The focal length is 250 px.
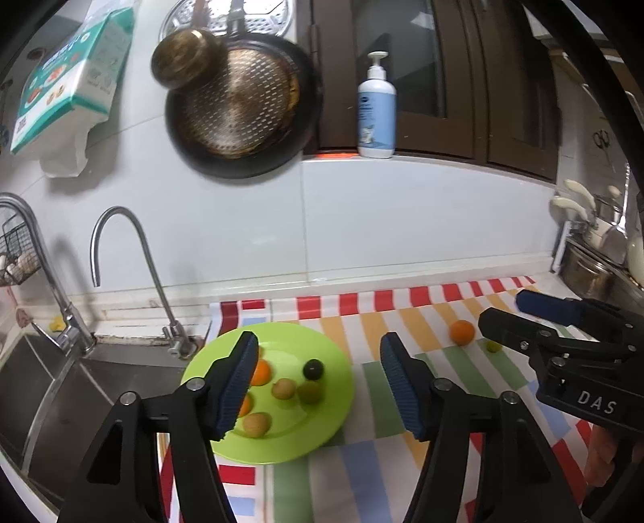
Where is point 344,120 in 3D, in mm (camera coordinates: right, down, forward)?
(44, -266, 371)

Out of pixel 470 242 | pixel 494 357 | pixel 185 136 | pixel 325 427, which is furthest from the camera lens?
pixel 470 242

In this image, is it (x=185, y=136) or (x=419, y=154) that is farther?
(x=419, y=154)

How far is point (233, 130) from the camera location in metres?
0.265

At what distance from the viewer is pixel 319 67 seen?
315mm

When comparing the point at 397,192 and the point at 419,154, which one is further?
the point at 419,154

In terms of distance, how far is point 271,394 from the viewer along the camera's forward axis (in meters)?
0.262

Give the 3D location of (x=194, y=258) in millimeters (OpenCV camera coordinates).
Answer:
(-215, -26, 388)

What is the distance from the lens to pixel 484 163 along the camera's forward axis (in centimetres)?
42.5

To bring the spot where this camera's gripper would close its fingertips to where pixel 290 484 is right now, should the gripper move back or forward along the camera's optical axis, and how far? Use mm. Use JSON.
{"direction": "forward", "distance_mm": 45}

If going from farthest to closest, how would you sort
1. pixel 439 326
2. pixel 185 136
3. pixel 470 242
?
pixel 470 242
pixel 439 326
pixel 185 136

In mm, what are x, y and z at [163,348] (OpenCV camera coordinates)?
(-276, 133, 362)

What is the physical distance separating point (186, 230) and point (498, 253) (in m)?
0.646

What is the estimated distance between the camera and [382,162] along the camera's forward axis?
350 mm

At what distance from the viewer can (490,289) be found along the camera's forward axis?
0.449 m

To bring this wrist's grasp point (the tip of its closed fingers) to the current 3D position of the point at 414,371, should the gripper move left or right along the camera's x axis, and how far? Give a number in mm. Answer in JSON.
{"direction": "right", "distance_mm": 37}

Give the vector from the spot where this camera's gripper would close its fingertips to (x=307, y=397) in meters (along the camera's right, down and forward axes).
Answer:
(-0.013, 0.105, 0.124)

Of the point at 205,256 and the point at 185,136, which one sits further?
the point at 205,256

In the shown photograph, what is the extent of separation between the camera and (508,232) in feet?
1.446

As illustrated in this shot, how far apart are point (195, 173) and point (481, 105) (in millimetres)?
587

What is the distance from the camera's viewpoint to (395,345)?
0.105 metres

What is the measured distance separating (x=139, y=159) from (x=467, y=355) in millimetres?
599

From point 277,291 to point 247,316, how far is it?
2.80 inches

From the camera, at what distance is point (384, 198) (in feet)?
1.245

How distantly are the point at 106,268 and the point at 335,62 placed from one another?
0.586 metres

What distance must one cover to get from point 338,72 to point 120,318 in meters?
0.645

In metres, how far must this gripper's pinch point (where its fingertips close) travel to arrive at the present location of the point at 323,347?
0.211
